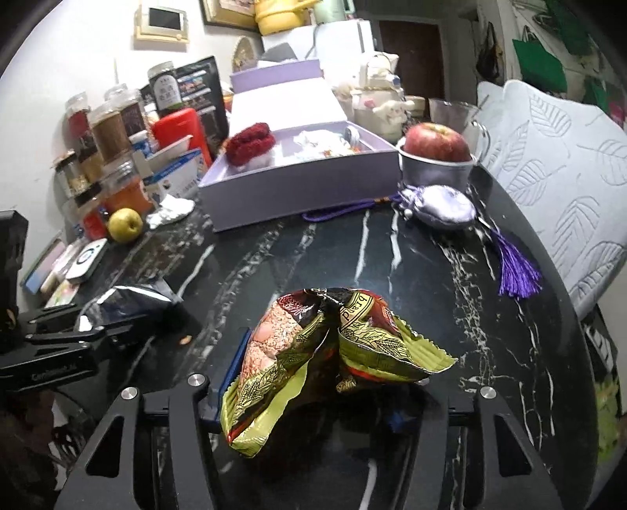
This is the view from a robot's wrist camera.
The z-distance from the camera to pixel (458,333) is one hundred thirty-two millimetres.
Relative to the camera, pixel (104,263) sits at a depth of two hundred seventy-five millimetres.
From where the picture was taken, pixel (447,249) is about one hundred eighty-nine millimetres away.
